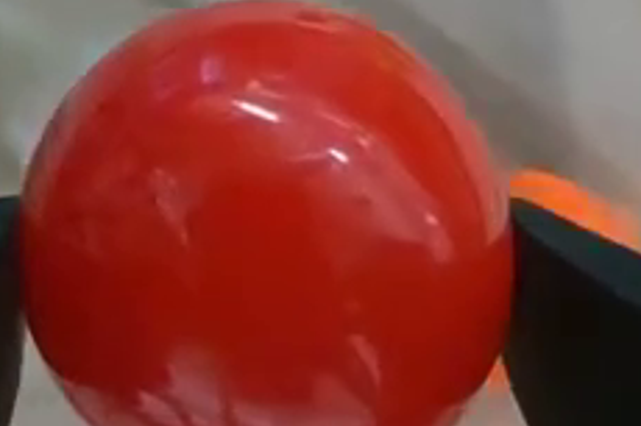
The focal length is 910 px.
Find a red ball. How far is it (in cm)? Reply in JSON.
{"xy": [268, 254], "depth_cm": 7.8}
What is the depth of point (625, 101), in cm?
24.3
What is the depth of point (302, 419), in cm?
7.9
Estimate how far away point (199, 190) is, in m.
0.080
